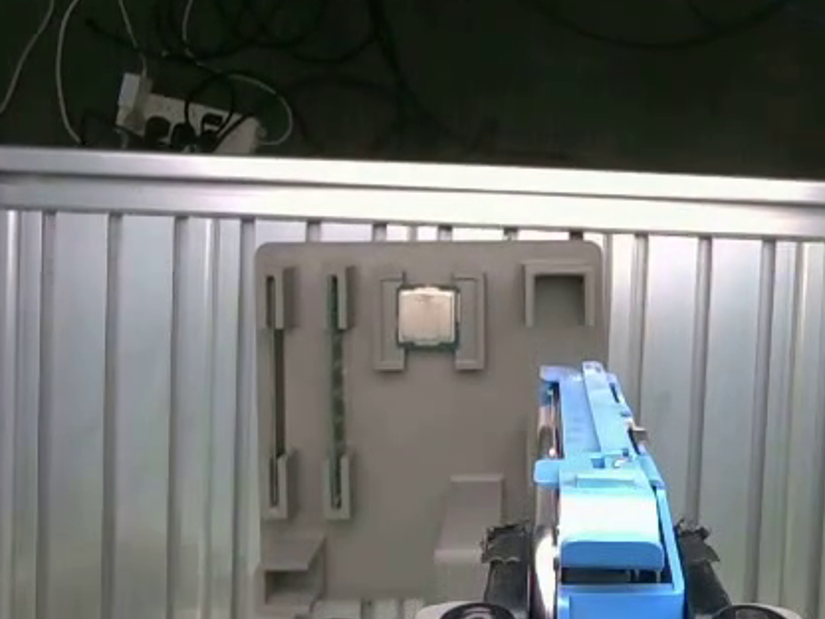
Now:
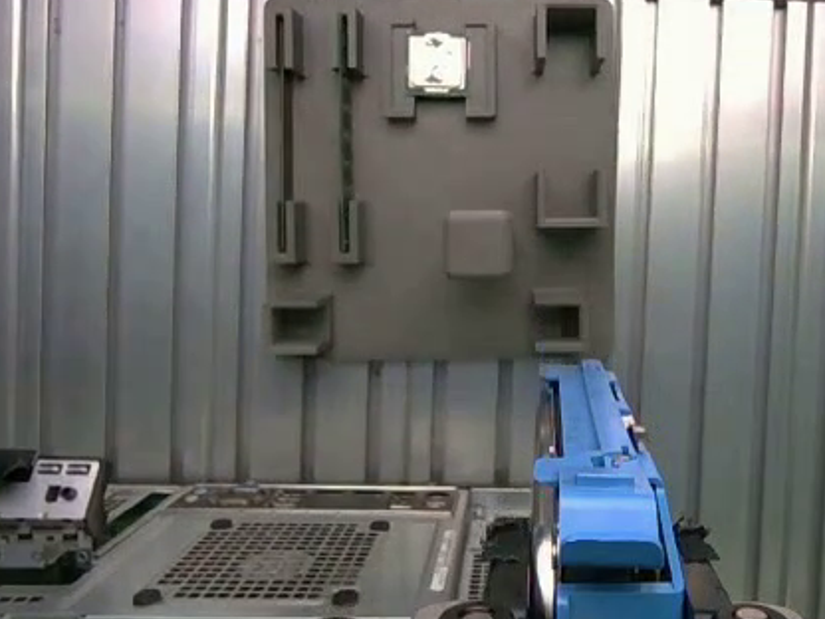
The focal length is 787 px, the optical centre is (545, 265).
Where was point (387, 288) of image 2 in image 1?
[378, 531]
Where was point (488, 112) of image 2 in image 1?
[478, 364]
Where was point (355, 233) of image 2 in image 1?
[347, 488]
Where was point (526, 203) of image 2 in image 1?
[515, 447]
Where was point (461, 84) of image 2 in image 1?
[450, 337]
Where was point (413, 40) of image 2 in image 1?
[403, 295]
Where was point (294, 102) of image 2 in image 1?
[285, 350]
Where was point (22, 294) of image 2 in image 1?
[18, 534]
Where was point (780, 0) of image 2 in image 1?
[768, 240]
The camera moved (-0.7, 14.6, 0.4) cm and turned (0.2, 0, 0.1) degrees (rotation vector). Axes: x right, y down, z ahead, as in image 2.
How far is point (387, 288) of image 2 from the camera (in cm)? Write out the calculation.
Same point in image 1: (378, 531)
Lens distortion: small
Without the rotation = (378, 531) rotated by (-0.2, 0, -0.1) degrees = (378, 534)
Shift in y = 534 - 288 = 246 px
Pixels from centre = 534 - 265 = 269 px
Depth = (focal length × move down - pixels from centre × move ahead) / shift = (787 × 14.6 - 269 × 0.4) / 246 = (11490.2 - 107.6) / 246 = 11382.6 / 246 = 46.3 cm
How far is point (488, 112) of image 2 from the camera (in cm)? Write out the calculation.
Same point in image 1: (478, 364)
Lens distortion: small
Without the rotation = (478, 364) rotated by (-0.2, 0, -0.1) degrees = (478, 367)
Shift in y = 367 - 112 = 255 px
Pixels from centre = 367 - 265 = 102 px
Depth = (focal length × move down - pixels from centre × move ahead) / shift = (787 × 14.6 - 102 × 0.4) / 255 = (11490.2 - 40.8) / 255 = 11449.4 / 255 = 44.9 cm
